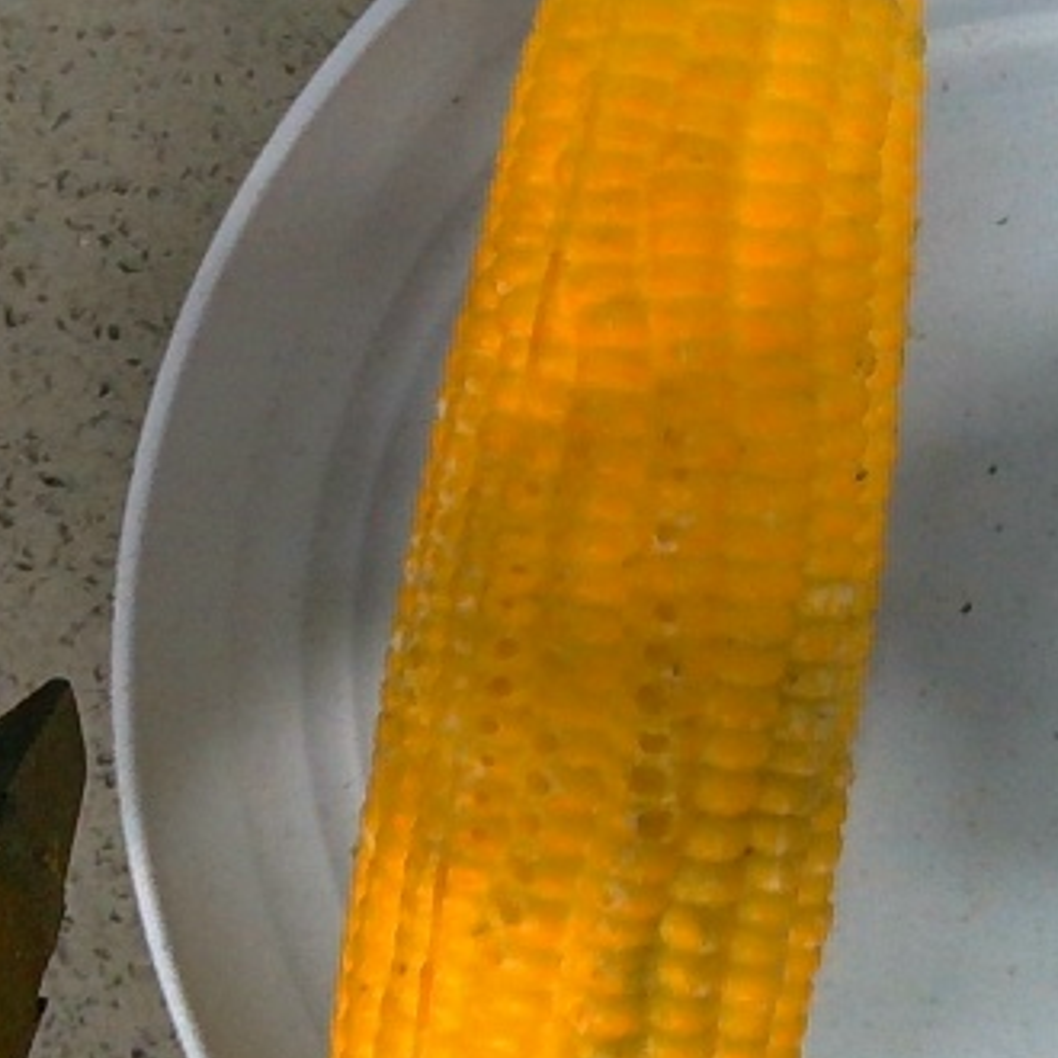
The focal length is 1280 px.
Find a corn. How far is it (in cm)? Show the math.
Location: (642, 569)
Edge pixels: (419, 509), (876, 576)
Size in the image = √((876 - 419)² + (576 - 509)²) = 462 px
True size ≈ 4.3 cm
Depth = focal length × true size / size in the image = 1280 × 4.3 / 462 = 11.9 cm
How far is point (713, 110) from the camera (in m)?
0.112
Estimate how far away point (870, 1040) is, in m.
0.154
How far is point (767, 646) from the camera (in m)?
0.109
